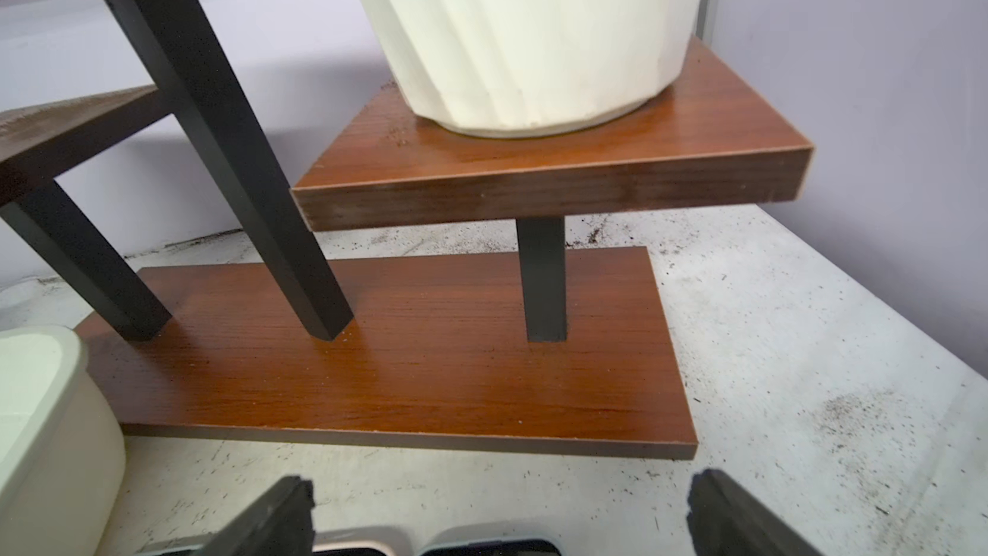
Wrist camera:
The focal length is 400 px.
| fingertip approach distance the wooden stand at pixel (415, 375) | 13 centimetres. |
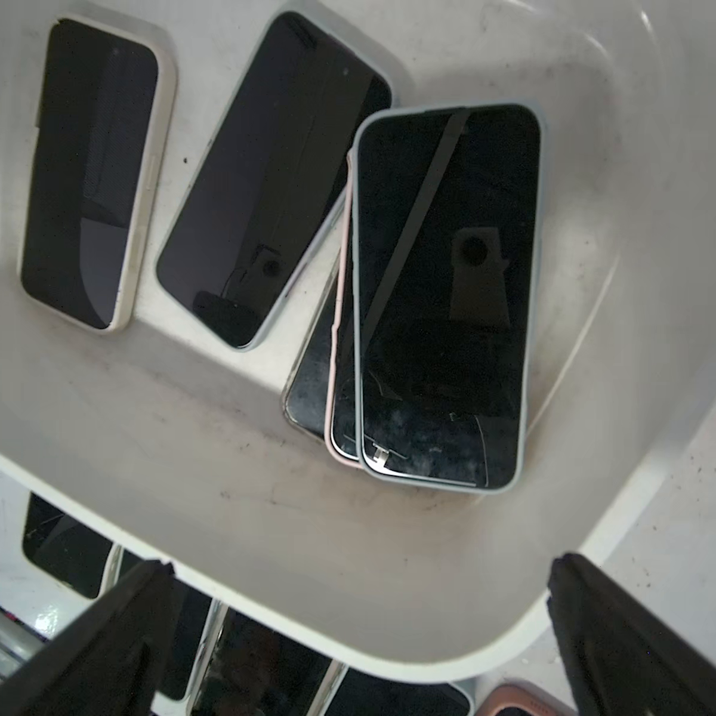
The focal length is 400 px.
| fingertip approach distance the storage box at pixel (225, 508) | 8 centimetres. |
